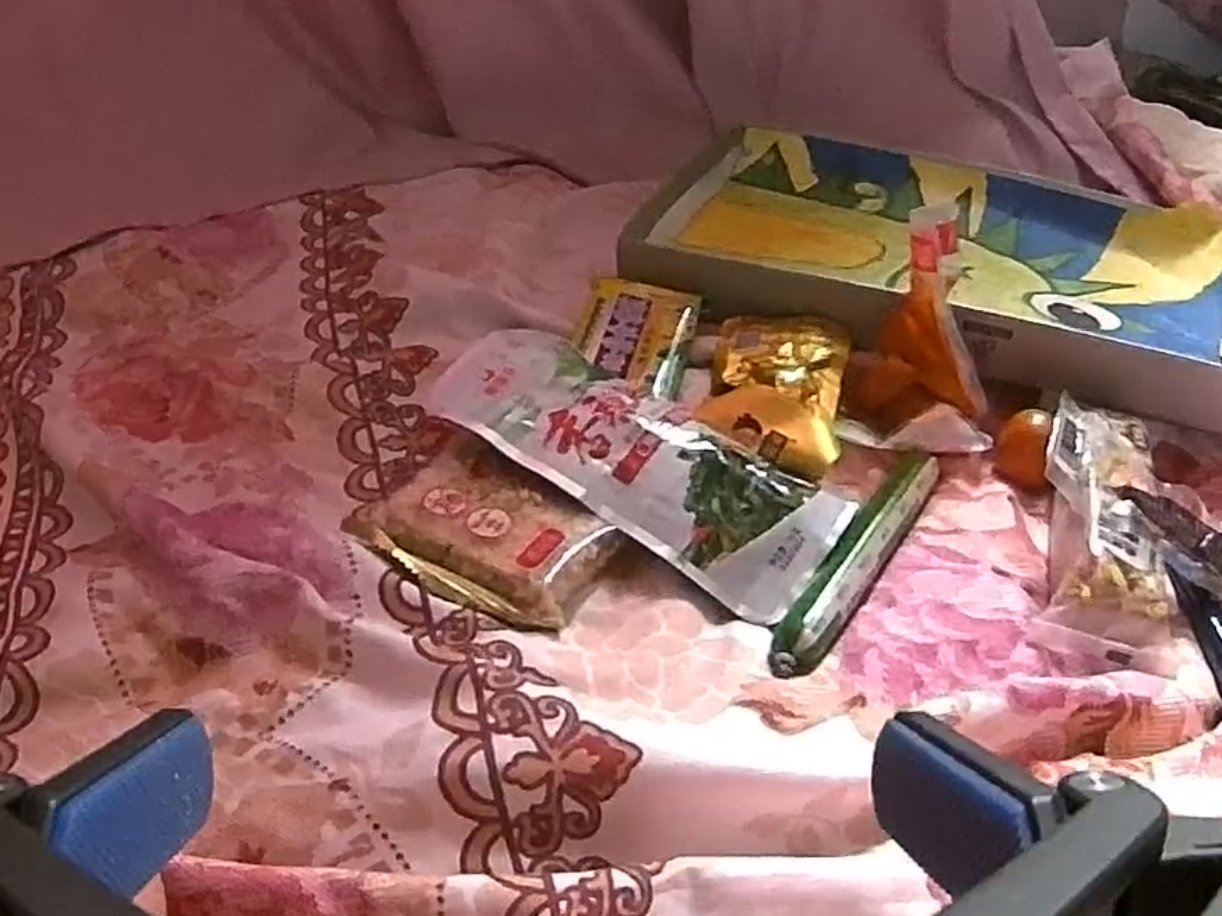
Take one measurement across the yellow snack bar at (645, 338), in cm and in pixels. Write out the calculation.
Real span ≈ 5.0 cm
Edge pixels: (581, 320), (687, 351)
Apparent span = √((687 − 581)² + (351 − 320)²) = 110 px
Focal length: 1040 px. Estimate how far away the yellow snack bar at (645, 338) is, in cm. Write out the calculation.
Distance = focal length × real span / apparent span = 1040 × 5.0 / 110 = 47.3 cm
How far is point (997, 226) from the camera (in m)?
0.619
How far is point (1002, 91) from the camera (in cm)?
75.2
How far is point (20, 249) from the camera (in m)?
0.520
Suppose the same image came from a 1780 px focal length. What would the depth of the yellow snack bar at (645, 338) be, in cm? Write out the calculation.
Distance = focal length × real span / apparent span = 1780 × 5.0 / 110 = 80.9 cm
